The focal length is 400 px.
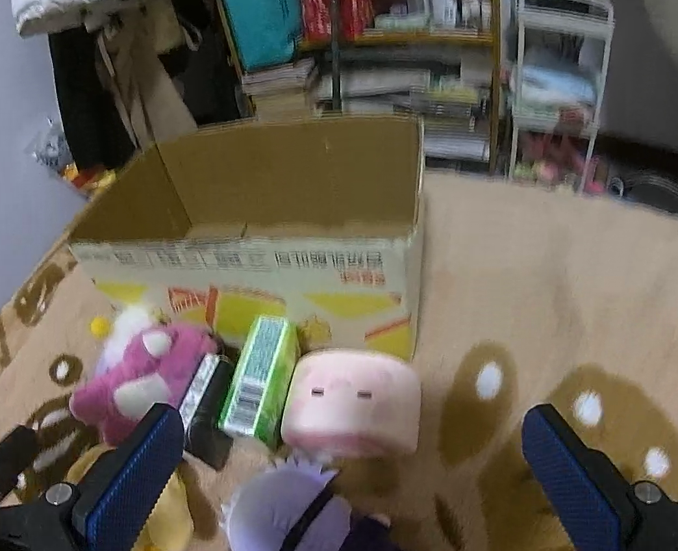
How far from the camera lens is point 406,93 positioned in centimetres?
95.5

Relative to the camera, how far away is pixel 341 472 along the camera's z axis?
226 millimetres

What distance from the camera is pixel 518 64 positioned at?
0.657 m

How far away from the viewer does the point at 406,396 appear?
0.216 meters

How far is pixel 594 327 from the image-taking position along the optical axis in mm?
256

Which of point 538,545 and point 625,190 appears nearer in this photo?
point 538,545

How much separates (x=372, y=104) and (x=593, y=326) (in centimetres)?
90.1

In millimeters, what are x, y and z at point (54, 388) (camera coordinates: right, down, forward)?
(-269, 103, 297)

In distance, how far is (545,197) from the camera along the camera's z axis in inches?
14.62

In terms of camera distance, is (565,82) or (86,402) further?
(565,82)

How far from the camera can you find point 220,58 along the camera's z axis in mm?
1043

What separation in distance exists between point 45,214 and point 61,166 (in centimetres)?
19.9

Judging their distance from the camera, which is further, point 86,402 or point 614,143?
point 614,143

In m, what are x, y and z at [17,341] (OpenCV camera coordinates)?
(-0.402, 0.076, 0.376)

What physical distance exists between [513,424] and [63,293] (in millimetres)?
470

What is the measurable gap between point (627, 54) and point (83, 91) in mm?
1545

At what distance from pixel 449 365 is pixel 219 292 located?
16.1 centimetres

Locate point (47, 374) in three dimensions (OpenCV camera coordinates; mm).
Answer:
(-289, 94, 310)

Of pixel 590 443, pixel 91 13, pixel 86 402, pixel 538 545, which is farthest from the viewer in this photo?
pixel 91 13

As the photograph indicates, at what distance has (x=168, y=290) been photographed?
0.839 ft

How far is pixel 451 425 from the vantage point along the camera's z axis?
235mm

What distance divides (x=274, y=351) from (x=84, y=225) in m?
0.181

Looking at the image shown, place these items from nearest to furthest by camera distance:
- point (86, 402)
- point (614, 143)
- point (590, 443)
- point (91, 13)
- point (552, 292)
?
point (590, 443), point (86, 402), point (552, 292), point (91, 13), point (614, 143)
